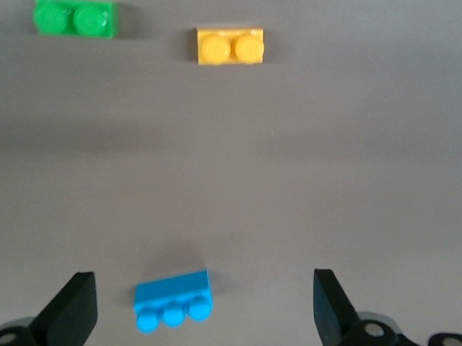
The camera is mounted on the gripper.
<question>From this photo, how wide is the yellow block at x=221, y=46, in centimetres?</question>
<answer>Somewhere near 3.1 cm.</answer>
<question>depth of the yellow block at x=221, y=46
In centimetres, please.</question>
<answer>33.6 cm, roughly.</answer>
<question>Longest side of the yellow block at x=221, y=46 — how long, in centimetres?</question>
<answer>That's around 5.9 cm.</answer>
